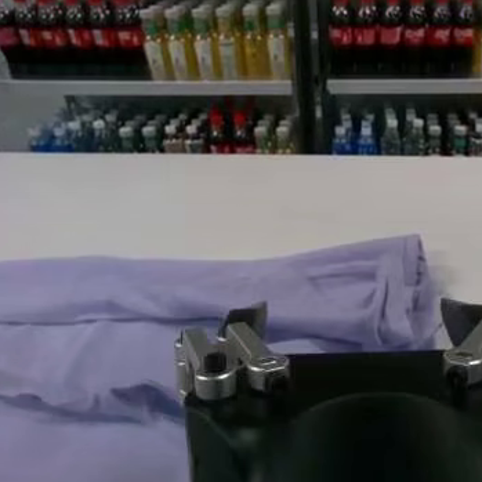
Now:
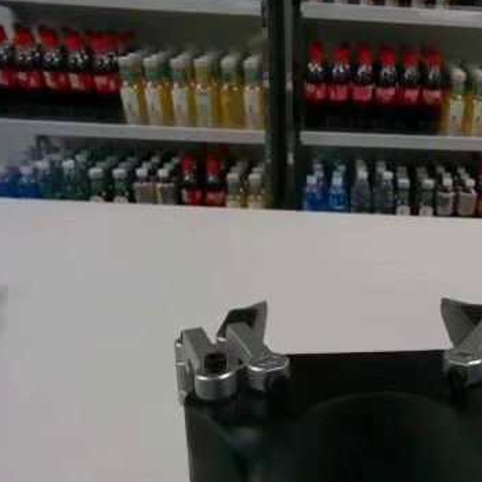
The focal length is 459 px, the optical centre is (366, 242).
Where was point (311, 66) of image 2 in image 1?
[336, 10]
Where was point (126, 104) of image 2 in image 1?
[150, 59]
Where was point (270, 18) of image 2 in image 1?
out of view
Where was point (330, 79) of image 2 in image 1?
[356, 22]
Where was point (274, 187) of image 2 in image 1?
[302, 140]
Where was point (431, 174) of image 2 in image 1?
[463, 120]
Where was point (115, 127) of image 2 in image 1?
[141, 84]
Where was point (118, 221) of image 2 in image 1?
[153, 171]
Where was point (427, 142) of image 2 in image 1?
[459, 86]
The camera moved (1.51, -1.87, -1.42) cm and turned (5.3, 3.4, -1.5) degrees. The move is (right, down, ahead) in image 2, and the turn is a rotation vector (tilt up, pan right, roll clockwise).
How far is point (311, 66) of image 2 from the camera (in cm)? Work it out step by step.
Same point in image 1: (336, 10)
Lens distortion: small
Corrected for the turn = (336, 10) rotated by (-5.3, -3.4, 1.5) degrees = (316, 59)
Parallax in y = 59 − 66 = -7 px, too small to triangulate
Depth ≈ 135.0 cm
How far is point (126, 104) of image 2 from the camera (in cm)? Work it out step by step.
Same point in image 1: (150, 59)
Lens distortion: small
Corrected for the turn = (150, 59) rotated by (-5.3, -3.4, 1.5) degrees = (128, 96)
Parallax in y = 96 − 104 = -8 px, too small to triangulate
Depth ≈ 136.1 cm
